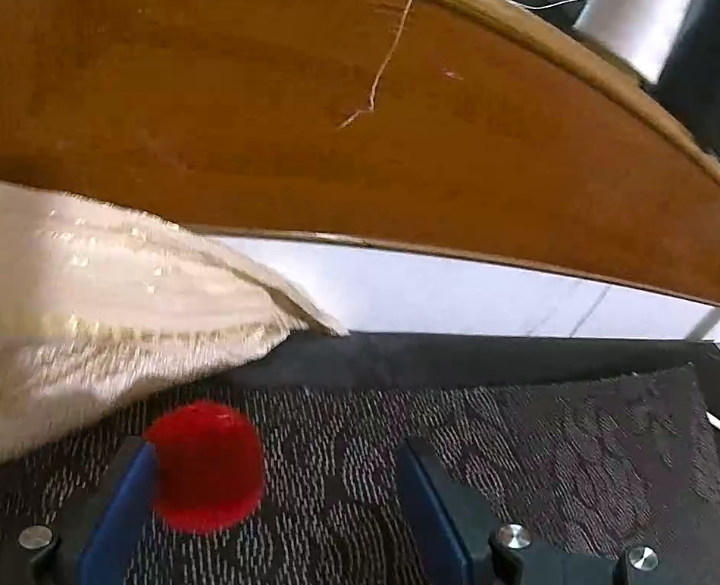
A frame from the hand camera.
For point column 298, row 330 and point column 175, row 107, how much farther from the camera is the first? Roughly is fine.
~9 cm.
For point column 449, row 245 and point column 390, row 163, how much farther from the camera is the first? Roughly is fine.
~4 cm.
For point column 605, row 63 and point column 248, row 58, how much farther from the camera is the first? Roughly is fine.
~4 cm.
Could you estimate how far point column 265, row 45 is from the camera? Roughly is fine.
~12 cm.
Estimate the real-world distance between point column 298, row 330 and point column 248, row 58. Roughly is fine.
~13 cm.
